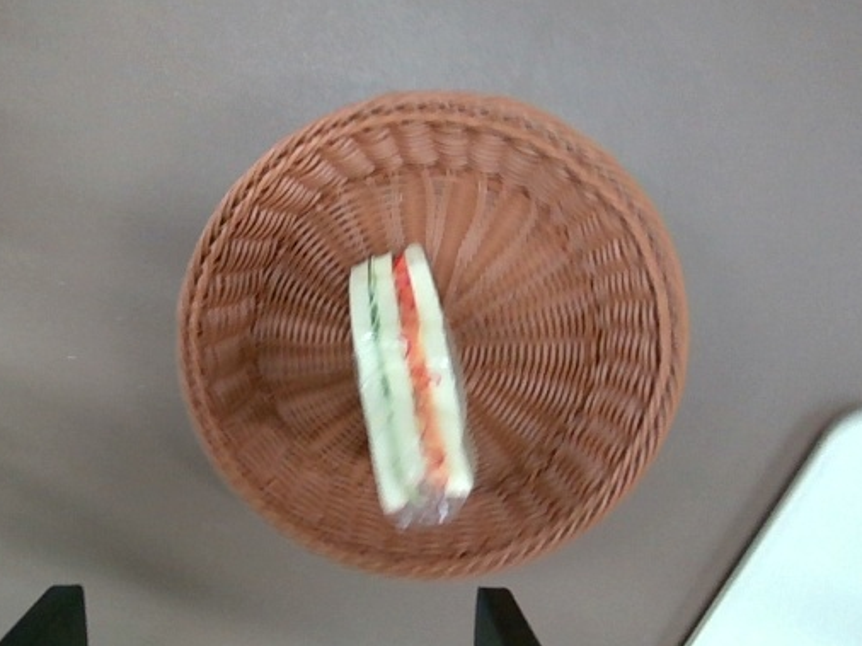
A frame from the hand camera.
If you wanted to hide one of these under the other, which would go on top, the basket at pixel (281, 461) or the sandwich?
The basket

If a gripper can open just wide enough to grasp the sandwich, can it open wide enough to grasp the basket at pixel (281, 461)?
No

